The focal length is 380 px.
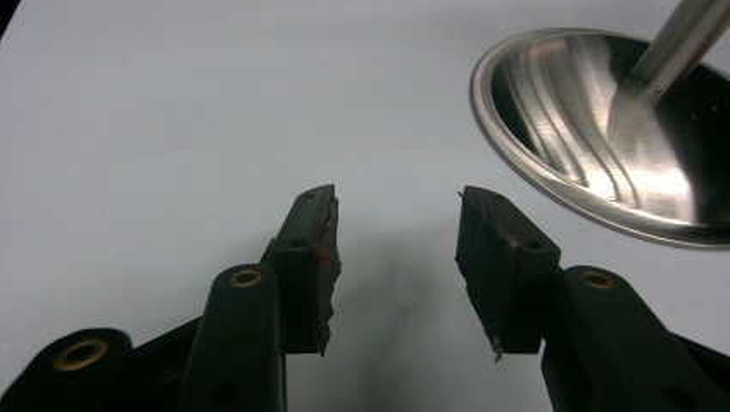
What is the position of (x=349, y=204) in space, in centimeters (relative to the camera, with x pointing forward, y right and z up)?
(14.0, -0.6, 0.1)

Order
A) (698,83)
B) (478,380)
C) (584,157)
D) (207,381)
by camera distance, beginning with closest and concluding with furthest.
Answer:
(207,381)
(478,380)
(584,157)
(698,83)

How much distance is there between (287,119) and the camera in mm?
166

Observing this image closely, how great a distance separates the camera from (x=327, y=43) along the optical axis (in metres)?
0.203

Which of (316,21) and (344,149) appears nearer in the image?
(344,149)

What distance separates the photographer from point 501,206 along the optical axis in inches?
3.30

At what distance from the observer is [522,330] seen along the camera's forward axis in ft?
0.236

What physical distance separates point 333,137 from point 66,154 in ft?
0.352

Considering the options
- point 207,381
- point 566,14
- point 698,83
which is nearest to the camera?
point 207,381

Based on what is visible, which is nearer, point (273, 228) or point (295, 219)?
point (295, 219)

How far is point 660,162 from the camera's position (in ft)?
0.495

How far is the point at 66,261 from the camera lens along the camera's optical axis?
0.121 meters

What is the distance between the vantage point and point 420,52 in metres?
0.202

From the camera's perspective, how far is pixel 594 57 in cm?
19.1

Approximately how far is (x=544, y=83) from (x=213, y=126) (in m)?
0.154

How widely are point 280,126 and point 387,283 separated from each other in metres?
0.085

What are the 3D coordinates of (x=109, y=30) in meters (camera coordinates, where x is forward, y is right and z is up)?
(0.204, -0.140, 0.097)

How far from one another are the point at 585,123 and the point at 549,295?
0.414ft

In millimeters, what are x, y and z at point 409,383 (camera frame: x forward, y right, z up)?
(104, 12, -49)

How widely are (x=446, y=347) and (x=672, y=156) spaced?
12.8 centimetres

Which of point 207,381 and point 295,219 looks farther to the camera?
point 295,219

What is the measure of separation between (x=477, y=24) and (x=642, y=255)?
158 mm

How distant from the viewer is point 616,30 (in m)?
0.227
